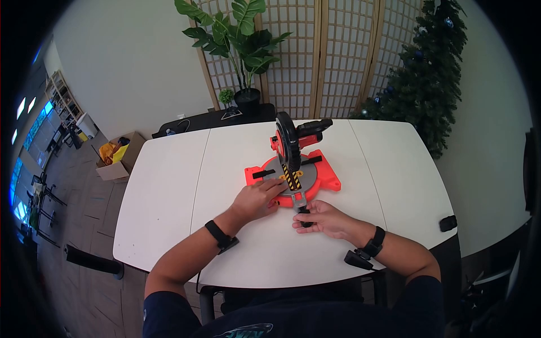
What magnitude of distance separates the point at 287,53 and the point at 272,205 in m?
1.004

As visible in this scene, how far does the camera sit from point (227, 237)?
14.08 inches

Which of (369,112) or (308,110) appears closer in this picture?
(369,112)

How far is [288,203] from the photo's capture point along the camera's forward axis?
1.457 ft

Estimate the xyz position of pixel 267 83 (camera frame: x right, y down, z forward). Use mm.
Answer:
(-46, -640, 1139)

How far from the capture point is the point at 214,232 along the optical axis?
1.132 ft

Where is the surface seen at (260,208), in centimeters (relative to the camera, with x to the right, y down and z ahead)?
(-3.2, 8.4, 39.4)

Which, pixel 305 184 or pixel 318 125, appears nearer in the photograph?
pixel 318 125

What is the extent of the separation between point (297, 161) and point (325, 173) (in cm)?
15.2

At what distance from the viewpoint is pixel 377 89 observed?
1.135 meters

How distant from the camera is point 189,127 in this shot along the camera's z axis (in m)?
1.171

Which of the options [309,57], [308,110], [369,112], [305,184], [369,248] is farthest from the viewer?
[308,110]

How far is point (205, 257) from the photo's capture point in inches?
12.64

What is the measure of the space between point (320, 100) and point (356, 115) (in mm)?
305

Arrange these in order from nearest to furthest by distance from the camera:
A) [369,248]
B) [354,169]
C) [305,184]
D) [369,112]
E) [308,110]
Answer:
1. [369,248]
2. [305,184]
3. [354,169]
4. [369,112]
5. [308,110]

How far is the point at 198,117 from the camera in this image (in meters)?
1.257

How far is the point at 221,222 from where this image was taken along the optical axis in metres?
0.360

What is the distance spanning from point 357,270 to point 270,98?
122.9 centimetres

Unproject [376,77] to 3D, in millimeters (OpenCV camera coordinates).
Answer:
(809, -750, 1044)

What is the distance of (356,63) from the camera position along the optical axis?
0.970 m

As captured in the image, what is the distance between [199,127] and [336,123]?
975mm

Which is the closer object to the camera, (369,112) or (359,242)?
(359,242)

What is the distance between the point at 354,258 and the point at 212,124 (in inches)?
46.97
